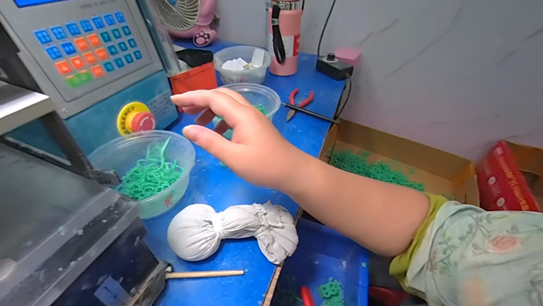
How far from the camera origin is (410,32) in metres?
0.703

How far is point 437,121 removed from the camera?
814 mm

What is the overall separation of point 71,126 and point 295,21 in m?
0.484

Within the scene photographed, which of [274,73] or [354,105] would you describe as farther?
[354,105]

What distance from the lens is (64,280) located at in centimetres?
10.9

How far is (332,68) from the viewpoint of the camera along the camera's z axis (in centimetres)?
61.1

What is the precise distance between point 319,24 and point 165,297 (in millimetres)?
796

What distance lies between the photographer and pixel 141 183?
0.322m

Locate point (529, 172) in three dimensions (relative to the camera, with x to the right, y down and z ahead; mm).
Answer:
(822, 61, 751)

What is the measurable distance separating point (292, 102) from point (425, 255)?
0.366 meters

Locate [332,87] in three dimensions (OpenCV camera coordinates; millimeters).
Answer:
(151, -162, 583)

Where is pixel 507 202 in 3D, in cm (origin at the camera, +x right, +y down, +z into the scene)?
(62.2, 13.0, 62.3)

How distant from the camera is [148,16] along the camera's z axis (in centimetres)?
36.8

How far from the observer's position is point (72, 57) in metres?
0.271

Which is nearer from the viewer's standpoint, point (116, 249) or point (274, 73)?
point (116, 249)

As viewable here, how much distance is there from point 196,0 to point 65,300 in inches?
30.67

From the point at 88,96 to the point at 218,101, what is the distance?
0.648ft

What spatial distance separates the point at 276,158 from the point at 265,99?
26.3 cm

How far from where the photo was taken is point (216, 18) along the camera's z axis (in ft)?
2.711

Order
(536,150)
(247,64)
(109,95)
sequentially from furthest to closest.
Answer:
(536,150) → (247,64) → (109,95)

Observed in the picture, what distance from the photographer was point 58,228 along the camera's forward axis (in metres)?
0.126

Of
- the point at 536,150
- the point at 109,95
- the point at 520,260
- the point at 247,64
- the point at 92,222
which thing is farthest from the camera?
the point at 536,150

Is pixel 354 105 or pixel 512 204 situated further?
pixel 354 105
